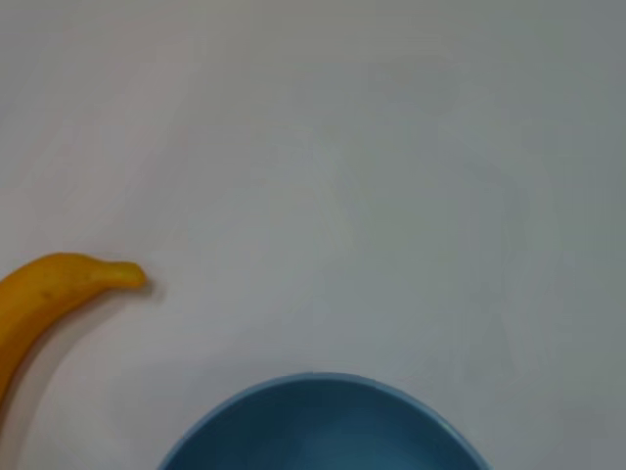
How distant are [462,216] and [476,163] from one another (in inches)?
1.45

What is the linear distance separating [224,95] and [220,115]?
18 mm

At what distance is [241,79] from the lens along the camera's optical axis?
1.373 feet

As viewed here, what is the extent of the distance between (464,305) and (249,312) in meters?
0.116

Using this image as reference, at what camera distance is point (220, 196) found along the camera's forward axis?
37.1cm

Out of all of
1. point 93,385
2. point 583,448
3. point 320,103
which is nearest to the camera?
point 583,448

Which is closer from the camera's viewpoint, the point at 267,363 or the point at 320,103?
the point at 267,363

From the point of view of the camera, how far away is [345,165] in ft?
1.190

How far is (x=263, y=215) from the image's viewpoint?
358 millimetres

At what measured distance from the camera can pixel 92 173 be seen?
0.404 meters

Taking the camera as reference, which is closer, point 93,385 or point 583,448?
point 583,448

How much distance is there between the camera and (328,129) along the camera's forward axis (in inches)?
14.94

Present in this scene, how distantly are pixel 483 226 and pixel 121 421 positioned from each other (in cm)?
22.0

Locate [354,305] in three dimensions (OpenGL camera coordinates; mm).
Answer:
(19, -38, -320)

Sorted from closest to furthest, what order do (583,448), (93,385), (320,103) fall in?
1. (583,448)
2. (93,385)
3. (320,103)

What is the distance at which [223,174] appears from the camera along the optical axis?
0.379 m

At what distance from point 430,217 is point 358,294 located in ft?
0.196

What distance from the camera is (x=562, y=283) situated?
0.981 ft

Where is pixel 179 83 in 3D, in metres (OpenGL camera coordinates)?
(-0.101, 0.110, -0.429)

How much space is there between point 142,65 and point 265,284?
8.53 inches

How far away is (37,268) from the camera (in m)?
0.339

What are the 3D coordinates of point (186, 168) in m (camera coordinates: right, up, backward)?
(-0.087, 0.044, -0.388)

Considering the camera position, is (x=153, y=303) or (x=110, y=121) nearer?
(x=153, y=303)
